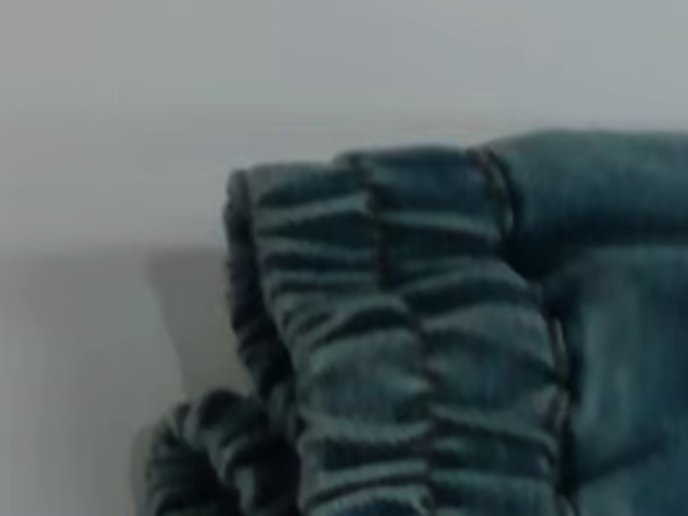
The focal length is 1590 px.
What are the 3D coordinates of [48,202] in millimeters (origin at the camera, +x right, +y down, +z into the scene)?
(-50, -10, 269)

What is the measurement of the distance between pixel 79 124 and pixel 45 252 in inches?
1.38

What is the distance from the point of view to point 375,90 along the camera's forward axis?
32.4 centimetres

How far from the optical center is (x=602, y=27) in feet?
1.207

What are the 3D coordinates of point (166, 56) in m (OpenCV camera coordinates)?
(-0.034, -0.039, 0.310)

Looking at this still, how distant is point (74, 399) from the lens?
242 mm

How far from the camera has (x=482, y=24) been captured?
354mm

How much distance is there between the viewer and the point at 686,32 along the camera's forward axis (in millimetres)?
377

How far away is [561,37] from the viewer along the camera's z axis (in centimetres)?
36.0

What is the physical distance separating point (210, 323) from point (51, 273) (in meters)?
0.028

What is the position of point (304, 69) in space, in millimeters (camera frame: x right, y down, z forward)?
(-8, -37, 322)

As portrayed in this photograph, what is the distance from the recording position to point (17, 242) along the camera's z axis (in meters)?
0.260

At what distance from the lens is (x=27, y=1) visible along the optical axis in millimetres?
308

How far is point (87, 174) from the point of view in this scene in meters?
0.278
